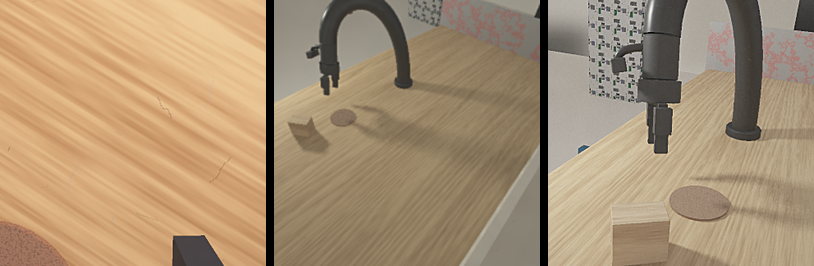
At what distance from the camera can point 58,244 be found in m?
0.210

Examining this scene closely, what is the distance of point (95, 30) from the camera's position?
191mm

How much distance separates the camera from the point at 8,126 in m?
0.205

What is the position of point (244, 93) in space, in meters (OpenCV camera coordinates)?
(0.053, -0.019, 0.185)

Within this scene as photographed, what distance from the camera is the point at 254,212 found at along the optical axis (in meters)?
0.192

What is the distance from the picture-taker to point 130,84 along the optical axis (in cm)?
19.2

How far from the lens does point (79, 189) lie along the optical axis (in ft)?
0.669

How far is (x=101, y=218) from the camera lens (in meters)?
0.204

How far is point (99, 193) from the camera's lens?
202 millimetres

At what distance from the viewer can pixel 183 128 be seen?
0.628 ft
